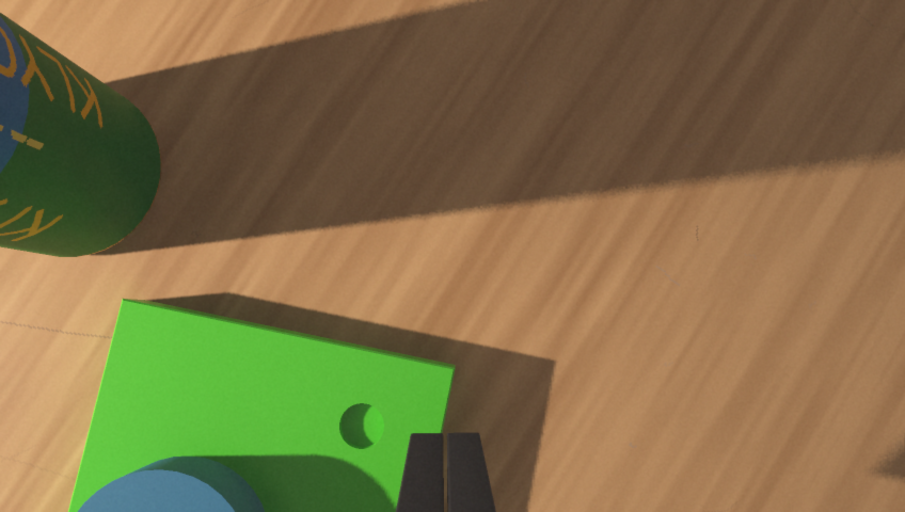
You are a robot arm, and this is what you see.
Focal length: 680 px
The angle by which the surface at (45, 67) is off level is 90 deg.
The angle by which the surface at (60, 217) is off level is 90 deg.
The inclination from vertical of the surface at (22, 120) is 0 deg.
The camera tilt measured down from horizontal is 84 deg.
